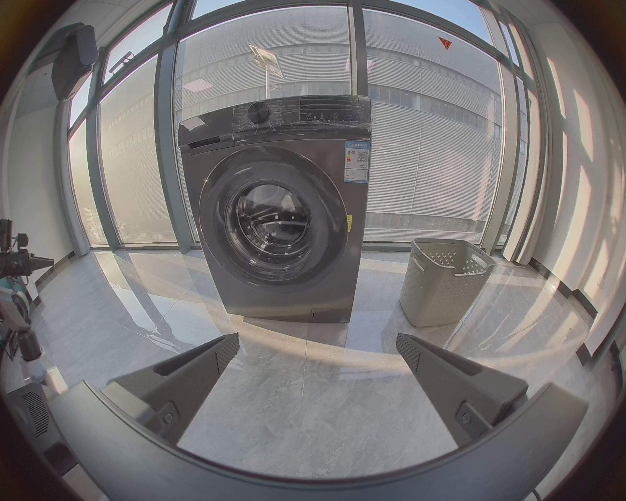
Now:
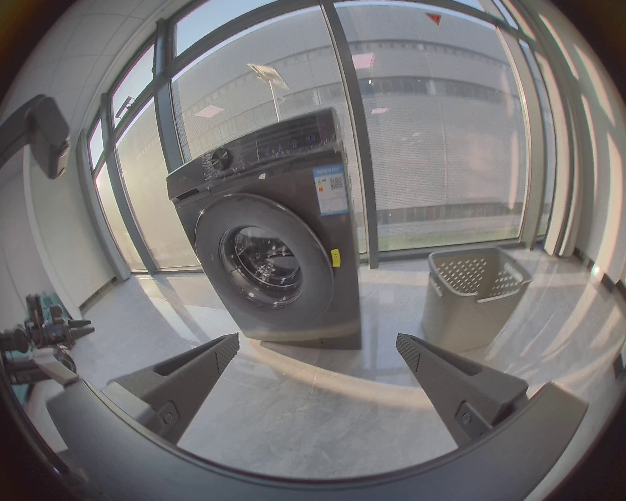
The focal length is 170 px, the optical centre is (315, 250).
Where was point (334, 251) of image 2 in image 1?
[348, 217]
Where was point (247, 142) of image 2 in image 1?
[290, 103]
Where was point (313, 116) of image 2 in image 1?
[353, 99]
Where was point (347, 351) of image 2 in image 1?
[335, 324]
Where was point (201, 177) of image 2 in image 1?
[229, 126]
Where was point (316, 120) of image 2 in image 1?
[356, 102]
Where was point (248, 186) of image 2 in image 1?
[280, 143]
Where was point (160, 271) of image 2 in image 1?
[123, 246]
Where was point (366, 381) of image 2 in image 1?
[357, 351]
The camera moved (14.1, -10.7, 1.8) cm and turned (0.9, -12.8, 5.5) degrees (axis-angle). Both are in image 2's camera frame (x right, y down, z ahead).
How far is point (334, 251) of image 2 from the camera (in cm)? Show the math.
Same point in image 1: (348, 217)
Lens distortion: small
Corrected for the turn = (348, 217) rotated by (-0.9, 12.8, -5.5) degrees = (386, 212)
Parallax in x = 386 - 334 = 52 px
Pixels from centre = 386 - 315 = 71 px
Depth = (focal length * move right - pixels from centre * move ahead) / parallax = (170 * 14.1 - 71 * 1.8) / 52 = (2397 - 127.8) / 52 = 2269.2 / 52 = 43.6 cm
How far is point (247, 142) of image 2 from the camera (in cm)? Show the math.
Same point in image 1: (290, 103)
Lens distortion: too large to triangulate
Depth by eye ≈ 34.5 cm
